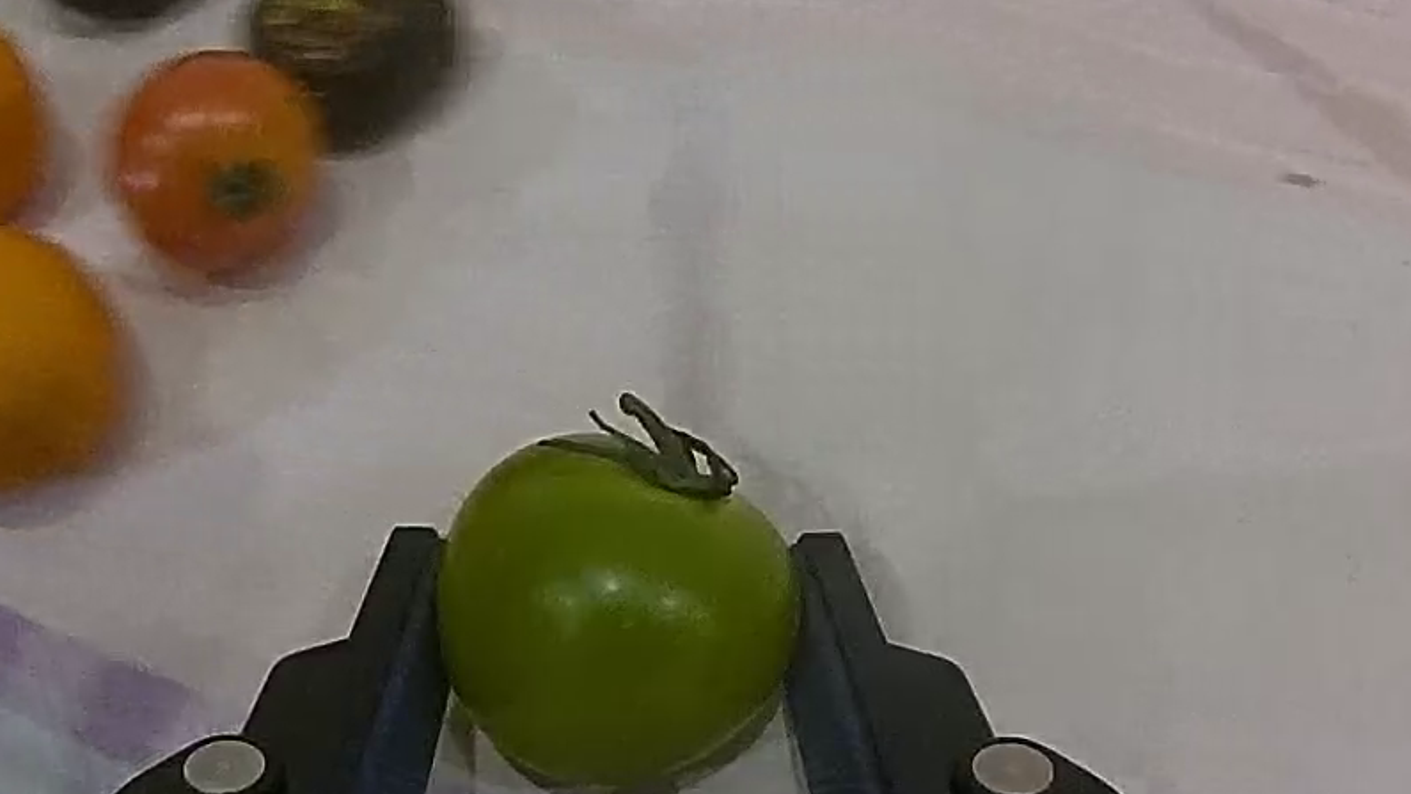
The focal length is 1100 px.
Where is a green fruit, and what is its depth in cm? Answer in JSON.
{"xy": [611, 592], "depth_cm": 9.8}
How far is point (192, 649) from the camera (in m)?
0.127
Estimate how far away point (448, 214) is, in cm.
16.2
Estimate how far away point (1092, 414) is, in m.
0.141
